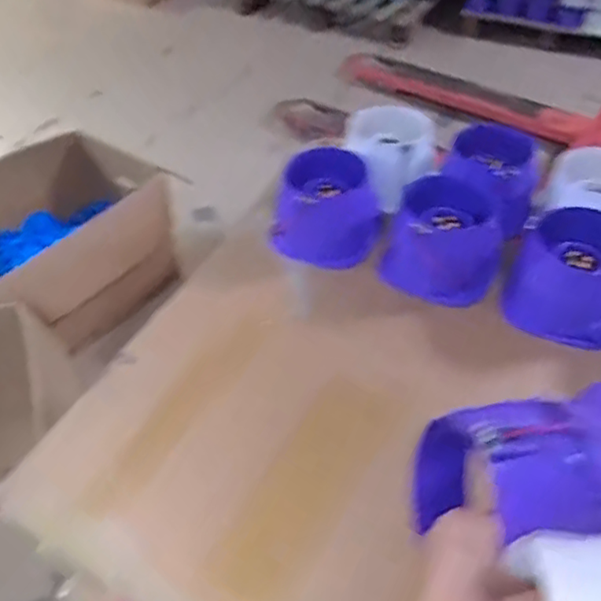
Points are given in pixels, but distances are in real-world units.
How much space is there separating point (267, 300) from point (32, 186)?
133.6 cm

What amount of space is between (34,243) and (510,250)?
5.129 feet

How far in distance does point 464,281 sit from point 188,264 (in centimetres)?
131.6

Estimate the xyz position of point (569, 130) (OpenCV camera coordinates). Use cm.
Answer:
(84.6, -53.4, 198.7)

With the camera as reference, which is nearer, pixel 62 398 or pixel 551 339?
pixel 551 339

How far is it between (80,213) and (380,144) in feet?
4.23

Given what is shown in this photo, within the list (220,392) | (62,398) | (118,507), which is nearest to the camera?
(118,507)

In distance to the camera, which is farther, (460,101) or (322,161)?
(460,101)

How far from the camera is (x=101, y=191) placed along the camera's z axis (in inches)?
73.73

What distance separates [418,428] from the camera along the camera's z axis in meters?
0.60

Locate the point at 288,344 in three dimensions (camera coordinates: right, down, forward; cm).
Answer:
(-1.5, 5.2, 75.6)

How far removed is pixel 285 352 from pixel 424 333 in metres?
0.16

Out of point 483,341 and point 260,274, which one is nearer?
point 483,341

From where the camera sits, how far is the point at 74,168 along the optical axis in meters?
1.86

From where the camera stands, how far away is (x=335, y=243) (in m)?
0.80

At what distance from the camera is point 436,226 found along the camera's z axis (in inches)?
29.28

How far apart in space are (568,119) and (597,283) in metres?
1.55

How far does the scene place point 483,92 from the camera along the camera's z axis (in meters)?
2.46

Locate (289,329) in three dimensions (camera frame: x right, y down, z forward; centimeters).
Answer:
(-1.3, 3.5, 75.8)

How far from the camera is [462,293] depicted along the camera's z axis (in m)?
0.73

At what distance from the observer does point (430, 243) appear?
709mm

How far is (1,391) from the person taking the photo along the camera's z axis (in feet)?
4.92

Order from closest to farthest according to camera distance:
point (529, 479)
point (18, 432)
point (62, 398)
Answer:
point (529, 479) < point (62, 398) < point (18, 432)
